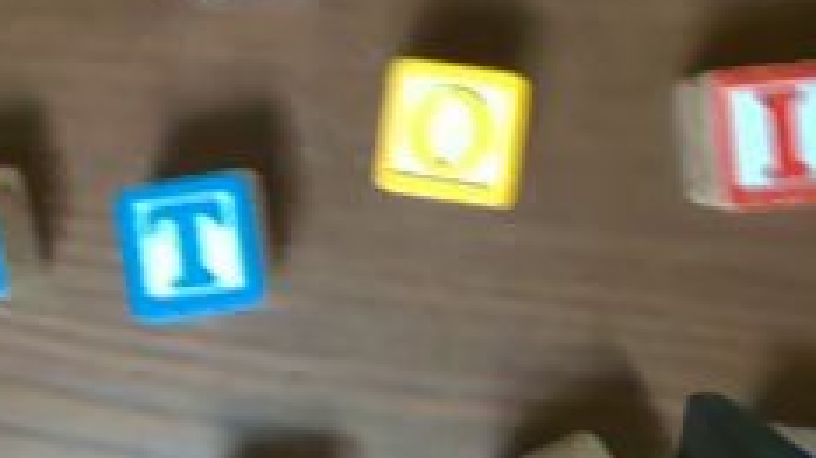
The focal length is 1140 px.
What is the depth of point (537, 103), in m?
0.282
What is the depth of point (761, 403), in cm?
27.3
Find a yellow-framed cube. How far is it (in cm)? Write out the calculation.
Position in the image: (450, 131)
Edges: (378, 123), (524, 142)
Size in pixels = √((524 − 378)² + (142 − 123)²) = 147 px
Real size ≈ 3.2 cm
Depth = focal length × real size ÷ size in pixels = 1140 × 3.2 ÷ 147 = 24.8 cm
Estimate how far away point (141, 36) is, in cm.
29.2
